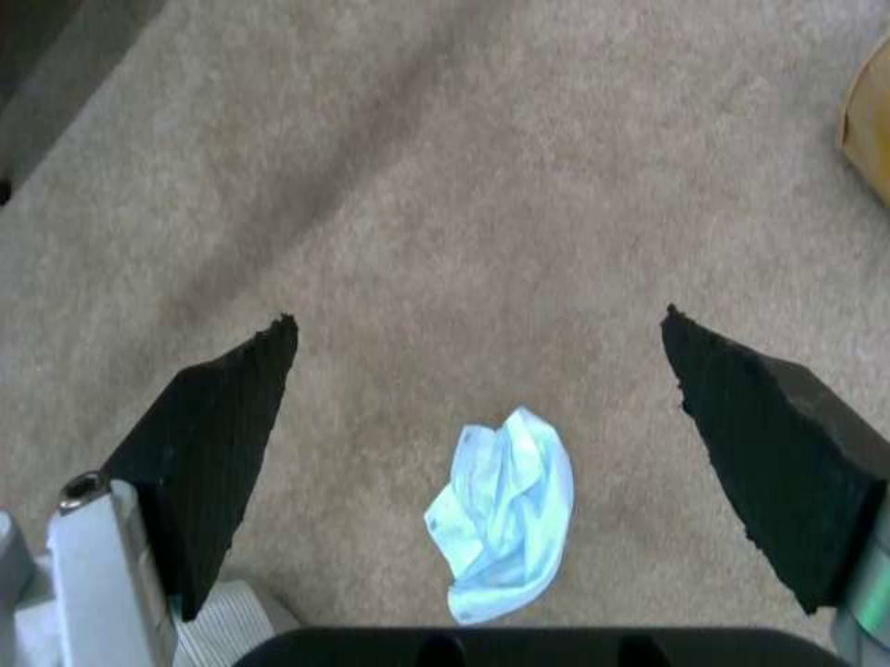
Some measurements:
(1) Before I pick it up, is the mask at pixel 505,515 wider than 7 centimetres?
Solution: yes
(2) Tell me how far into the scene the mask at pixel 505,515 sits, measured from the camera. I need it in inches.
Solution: 12.3 inches
